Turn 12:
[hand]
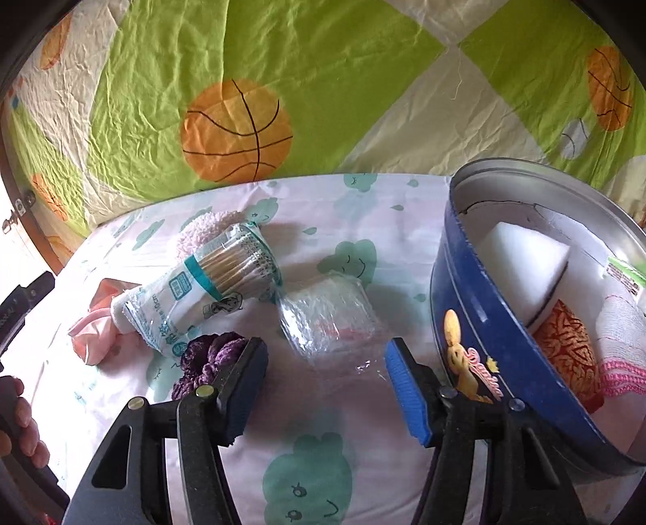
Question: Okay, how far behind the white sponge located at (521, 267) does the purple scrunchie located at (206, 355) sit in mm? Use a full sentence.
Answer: The purple scrunchie located at (206, 355) is farther from the camera than the white sponge located at (521, 267) by 30 mm.

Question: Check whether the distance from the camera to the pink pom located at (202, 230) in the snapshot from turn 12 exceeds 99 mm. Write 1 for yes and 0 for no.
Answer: 1

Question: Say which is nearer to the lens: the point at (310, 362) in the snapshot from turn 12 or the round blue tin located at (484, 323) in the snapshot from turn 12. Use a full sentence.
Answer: Between the point at (310, 362) in the snapshot from turn 12 and the round blue tin located at (484, 323) in the snapshot from turn 12, the lens is nearest to the round blue tin located at (484, 323) in the snapshot from turn 12.

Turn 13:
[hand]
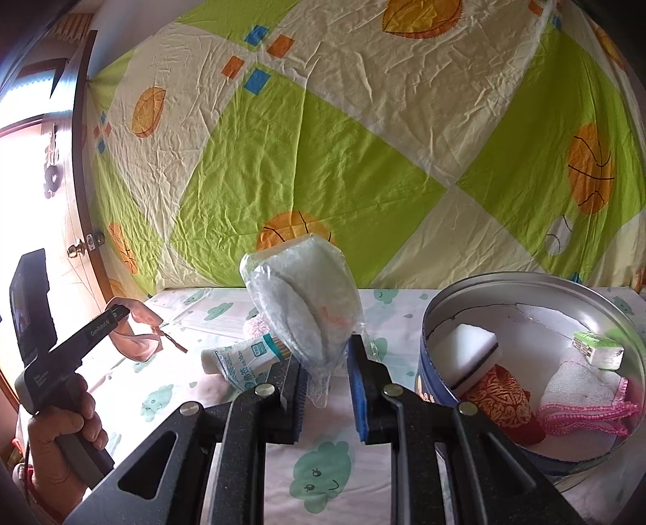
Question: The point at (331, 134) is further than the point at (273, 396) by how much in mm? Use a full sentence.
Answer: The distance from the camera to the point at (331, 134) exceeds that to the point at (273, 396) by 229 mm.

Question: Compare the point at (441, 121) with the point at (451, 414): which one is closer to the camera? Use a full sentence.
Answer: Comparing the point at (441, 121) and the point at (451, 414), the smaller distance from the camera belongs to the point at (451, 414).

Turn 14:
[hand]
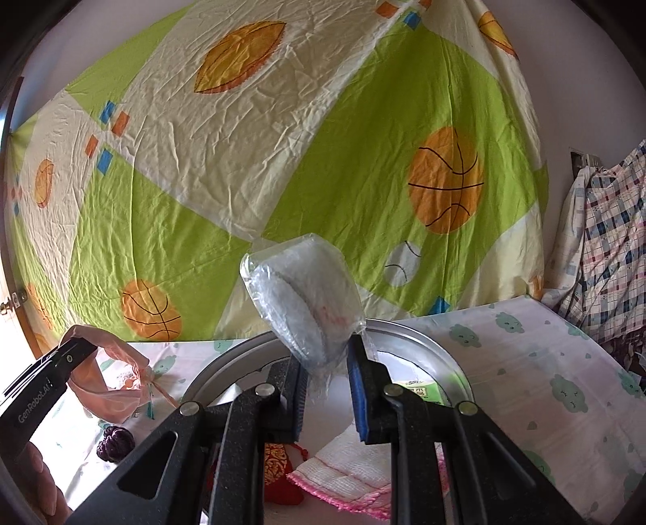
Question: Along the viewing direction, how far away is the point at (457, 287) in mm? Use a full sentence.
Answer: The range from the camera to the point at (457, 287) is 381 mm.

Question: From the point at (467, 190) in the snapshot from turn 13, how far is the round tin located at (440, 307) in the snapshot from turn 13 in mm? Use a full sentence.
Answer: As the crow flies, the point at (467, 190) in the snapshot from turn 13 to the round tin located at (440, 307) in the snapshot from turn 13 is 181 mm.

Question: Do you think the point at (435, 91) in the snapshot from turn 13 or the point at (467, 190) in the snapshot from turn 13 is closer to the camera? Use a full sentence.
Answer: The nearer to the camera, of the point at (435, 91) in the snapshot from turn 13 and the point at (467, 190) in the snapshot from turn 13, is the point at (435, 91) in the snapshot from turn 13.

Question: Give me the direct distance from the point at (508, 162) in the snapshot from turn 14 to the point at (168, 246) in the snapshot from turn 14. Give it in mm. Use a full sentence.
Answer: As the crow flies, the point at (508, 162) in the snapshot from turn 14 to the point at (168, 246) in the snapshot from turn 14 is 557 mm.

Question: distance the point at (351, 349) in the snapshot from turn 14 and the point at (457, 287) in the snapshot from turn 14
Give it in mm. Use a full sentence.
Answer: Measured point to point, the point at (351, 349) in the snapshot from turn 14 and the point at (457, 287) in the snapshot from turn 14 are 347 mm apart.

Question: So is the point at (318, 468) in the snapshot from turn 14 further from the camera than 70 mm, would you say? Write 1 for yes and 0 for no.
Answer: 1

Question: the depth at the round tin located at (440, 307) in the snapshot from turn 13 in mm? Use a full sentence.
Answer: From the lens, the round tin located at (440, 307) in the snapshot from turn 13 is about 258 mm away.

